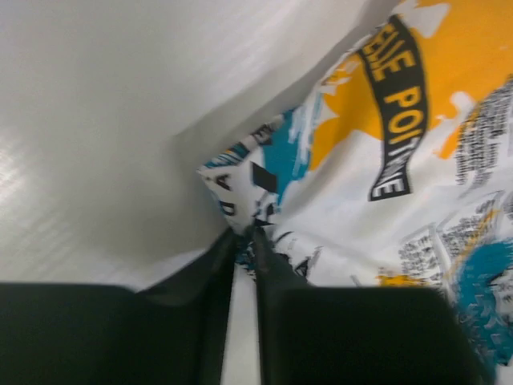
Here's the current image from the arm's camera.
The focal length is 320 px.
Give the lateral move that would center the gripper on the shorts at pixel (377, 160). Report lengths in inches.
2.1 inches right.
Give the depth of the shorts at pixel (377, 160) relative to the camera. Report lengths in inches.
4.9 inches.
